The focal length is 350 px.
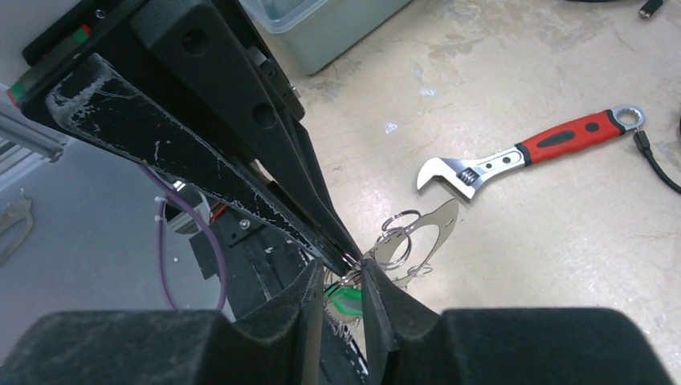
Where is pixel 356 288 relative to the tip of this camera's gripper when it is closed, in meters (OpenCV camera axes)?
(0.007, 0.018, 0.021)

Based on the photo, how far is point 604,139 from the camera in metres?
0.377

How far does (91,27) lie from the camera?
101mm

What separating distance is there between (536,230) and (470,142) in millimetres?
127

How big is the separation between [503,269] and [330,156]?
251 mm

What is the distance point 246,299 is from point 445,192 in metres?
0.272

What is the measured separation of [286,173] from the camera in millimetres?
135

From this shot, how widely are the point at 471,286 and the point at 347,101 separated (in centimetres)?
29.5

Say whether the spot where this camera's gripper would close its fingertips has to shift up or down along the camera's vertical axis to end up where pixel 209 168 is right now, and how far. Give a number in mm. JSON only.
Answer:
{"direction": "up", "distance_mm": 36}

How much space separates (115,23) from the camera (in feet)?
0.310

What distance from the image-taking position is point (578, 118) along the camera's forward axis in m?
0.392

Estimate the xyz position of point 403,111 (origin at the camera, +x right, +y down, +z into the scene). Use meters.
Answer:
(0.075, -0.115, 0.466)

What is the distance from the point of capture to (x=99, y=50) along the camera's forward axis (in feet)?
0.314

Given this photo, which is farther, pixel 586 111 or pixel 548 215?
pixel 586 111

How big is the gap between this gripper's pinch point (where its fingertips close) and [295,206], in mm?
30

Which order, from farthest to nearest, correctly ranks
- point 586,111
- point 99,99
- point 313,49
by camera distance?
point 313,49 > point 586,111 > point 99,99

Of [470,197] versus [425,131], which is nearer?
[470,197]

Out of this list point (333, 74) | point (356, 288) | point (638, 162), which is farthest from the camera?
point (333, 74)

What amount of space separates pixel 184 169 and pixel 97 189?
0.552 metres

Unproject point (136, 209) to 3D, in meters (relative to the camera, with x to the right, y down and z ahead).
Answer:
(-0.315, 0.019, 0.518)

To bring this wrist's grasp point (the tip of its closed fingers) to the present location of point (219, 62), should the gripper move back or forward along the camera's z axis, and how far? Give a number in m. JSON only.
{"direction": "back", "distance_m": 0.042}

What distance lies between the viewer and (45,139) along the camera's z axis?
59.2 cm

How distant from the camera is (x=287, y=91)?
0.166 metres

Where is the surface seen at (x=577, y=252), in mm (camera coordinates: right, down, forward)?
(237, 57, 355)

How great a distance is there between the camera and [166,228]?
1.615ft

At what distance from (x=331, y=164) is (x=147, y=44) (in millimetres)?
375

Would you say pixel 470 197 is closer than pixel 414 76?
Yes
